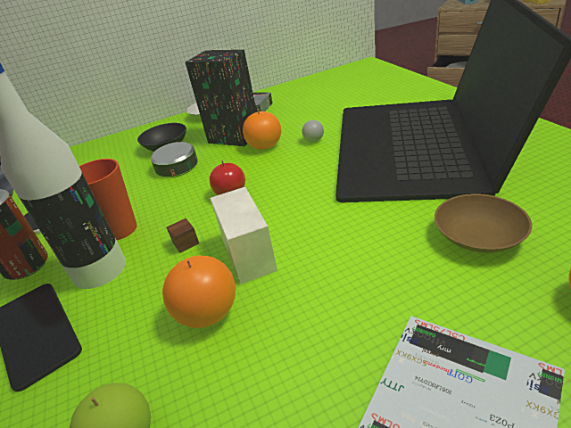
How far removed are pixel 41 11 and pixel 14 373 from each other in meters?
0.718

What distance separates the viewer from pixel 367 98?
960mm

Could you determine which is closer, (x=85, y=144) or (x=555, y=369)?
(x=555, y=369)

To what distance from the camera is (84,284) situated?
571 mm

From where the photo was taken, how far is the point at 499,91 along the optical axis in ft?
2.096

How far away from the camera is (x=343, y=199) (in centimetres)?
64.2

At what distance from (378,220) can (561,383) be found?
294mm

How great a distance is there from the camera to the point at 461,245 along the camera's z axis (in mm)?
504

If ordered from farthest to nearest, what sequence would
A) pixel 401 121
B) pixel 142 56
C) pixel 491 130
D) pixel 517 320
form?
pixel 142 56
pixel 401 121
pixel 491 130
pixel 517 320

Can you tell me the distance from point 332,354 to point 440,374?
10.6 cm

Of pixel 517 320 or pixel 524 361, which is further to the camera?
pixel 517 320

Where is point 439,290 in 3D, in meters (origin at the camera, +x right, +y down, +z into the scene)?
(0.178, 0.088, 0.484)

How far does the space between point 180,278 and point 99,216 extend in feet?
0.577

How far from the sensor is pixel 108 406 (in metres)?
0.358

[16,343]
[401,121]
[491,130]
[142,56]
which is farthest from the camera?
[142,56]

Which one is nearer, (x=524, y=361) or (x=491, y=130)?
(x=524, y=361)

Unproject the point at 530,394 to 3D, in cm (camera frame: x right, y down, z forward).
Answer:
(21.2, 15.6, 36.2)

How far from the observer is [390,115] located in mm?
841

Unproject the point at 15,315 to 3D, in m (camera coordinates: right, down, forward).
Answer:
(-0.349, 0.131, 0.542)

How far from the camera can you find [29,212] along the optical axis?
0.506 metres

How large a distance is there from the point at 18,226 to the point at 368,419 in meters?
0.522

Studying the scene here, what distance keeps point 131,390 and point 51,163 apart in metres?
0.269

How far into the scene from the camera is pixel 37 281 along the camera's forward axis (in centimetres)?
60.4
